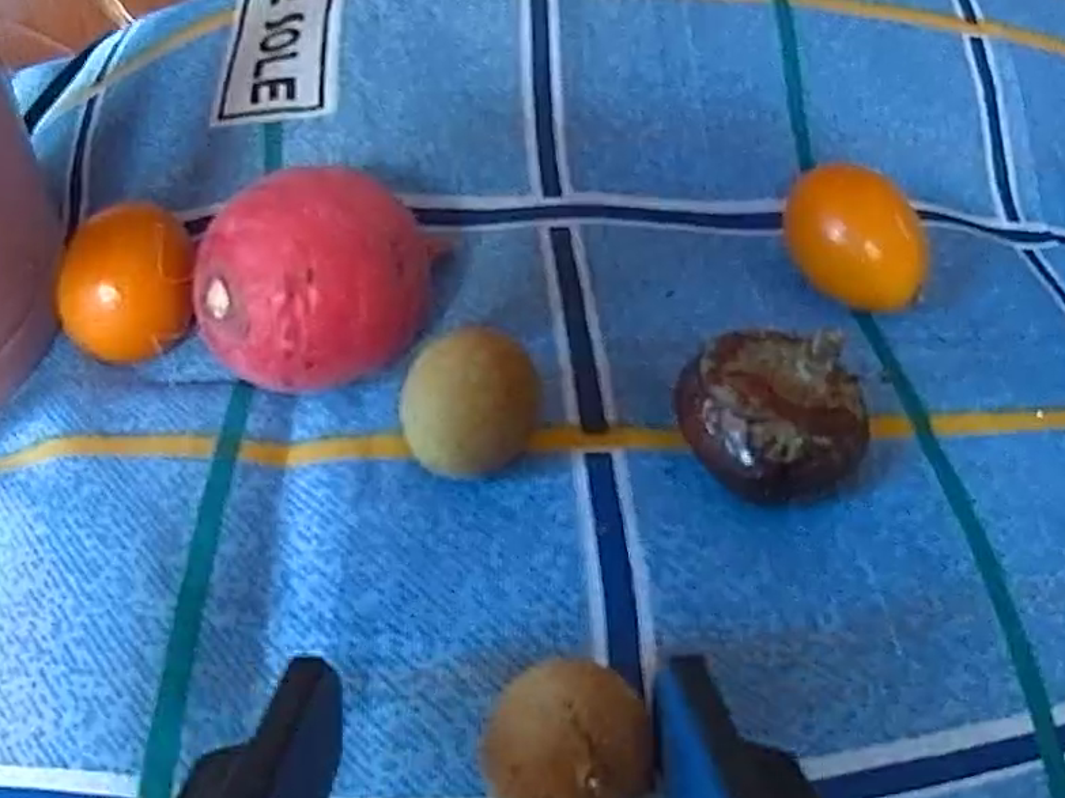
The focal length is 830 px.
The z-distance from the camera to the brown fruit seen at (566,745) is 10.7 cm.
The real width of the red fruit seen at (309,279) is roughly 4.9 cm.
